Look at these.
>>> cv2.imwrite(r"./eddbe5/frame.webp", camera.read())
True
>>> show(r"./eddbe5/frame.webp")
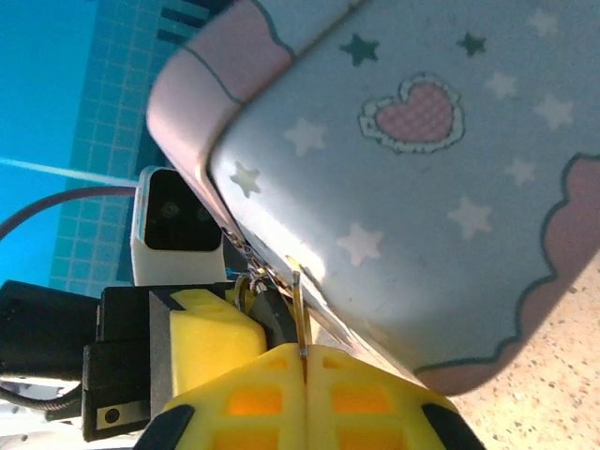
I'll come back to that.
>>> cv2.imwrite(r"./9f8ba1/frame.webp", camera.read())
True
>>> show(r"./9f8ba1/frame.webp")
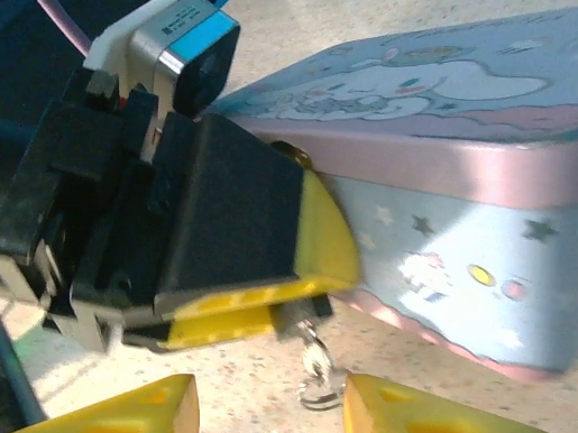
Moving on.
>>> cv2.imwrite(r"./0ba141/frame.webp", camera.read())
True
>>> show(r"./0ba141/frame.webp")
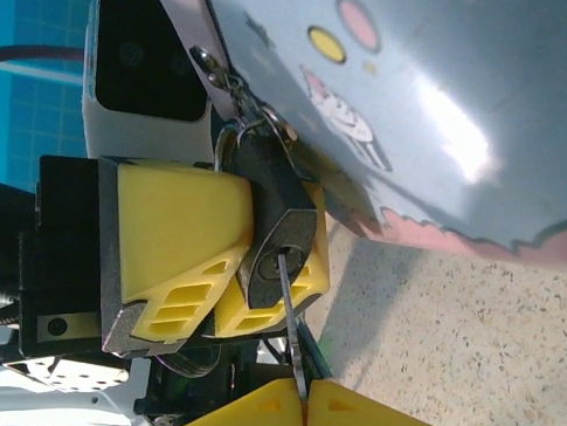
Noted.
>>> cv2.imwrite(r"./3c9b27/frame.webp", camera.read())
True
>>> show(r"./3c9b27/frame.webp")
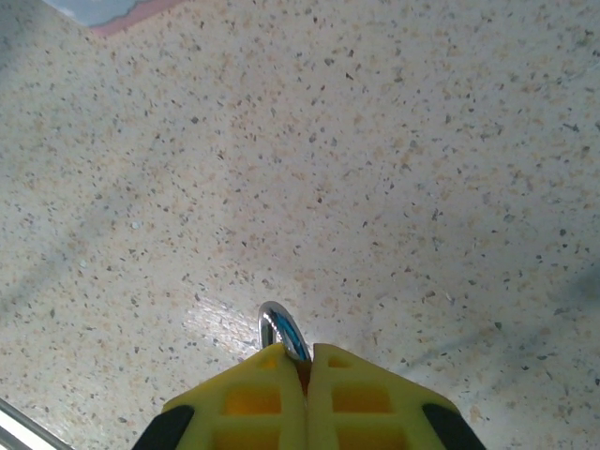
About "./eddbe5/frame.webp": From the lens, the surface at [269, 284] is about one hundred thirty-four millimetres away.
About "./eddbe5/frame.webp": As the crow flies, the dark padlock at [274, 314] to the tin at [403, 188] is seventy-two millimetres.
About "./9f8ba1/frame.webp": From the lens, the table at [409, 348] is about two hundred three millimetres away.
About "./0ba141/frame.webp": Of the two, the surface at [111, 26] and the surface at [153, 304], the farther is the surface at [111, 26].
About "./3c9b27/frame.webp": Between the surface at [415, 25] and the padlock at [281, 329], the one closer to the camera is the padlock at [281, 329].
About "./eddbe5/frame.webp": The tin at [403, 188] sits sixty-six millimetres from the camera.
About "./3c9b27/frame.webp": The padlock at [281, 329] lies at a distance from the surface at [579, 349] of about one hundred ten millimetres.
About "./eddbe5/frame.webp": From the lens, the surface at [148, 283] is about one hundred eighty-six millimetres away.
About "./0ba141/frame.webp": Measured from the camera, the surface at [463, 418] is two hundred nine millimetres away.
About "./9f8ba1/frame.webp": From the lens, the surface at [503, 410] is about one hundred seventy millimetres away.
